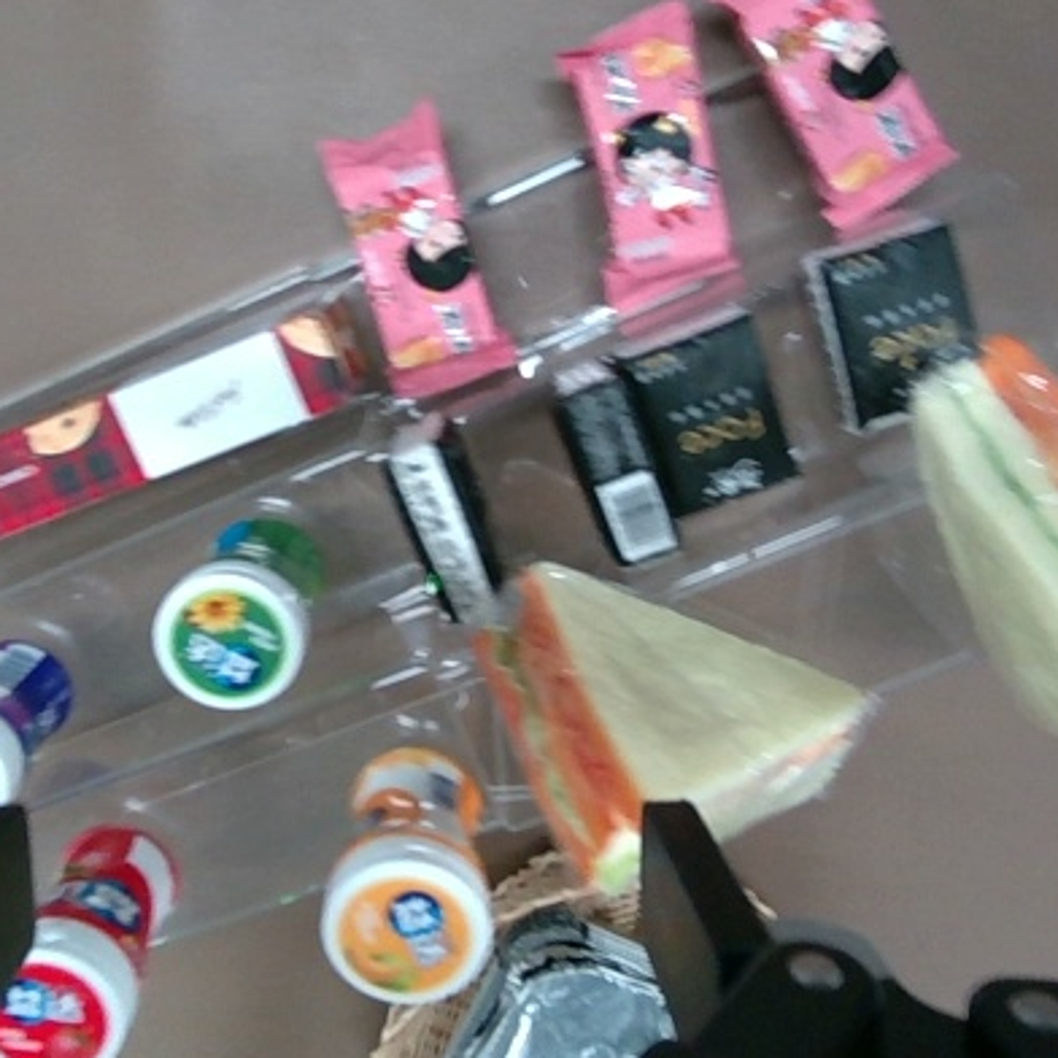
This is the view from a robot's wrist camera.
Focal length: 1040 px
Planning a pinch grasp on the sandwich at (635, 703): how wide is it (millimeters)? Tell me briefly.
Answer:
From the image, the width of the sandwich at (635, 703) is estimated at 111 mm.
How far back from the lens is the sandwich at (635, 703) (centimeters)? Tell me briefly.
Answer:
The depth of the sandwich at (635, 703) is 33.3 cm.
